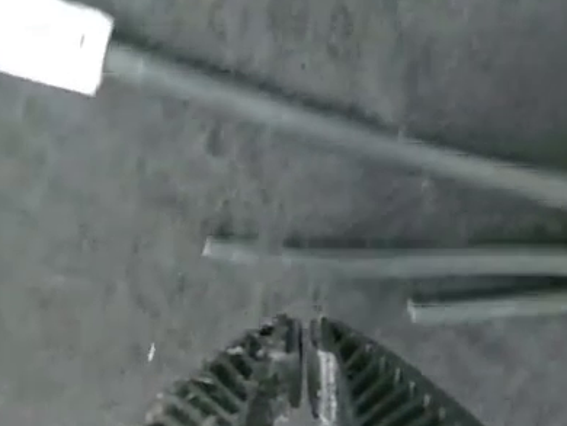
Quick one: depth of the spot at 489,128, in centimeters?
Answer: Close to 11.3 cm.
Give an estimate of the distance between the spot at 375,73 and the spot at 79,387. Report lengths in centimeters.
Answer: Around 10.5 cm.
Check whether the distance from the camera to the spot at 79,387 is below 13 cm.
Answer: Nope.
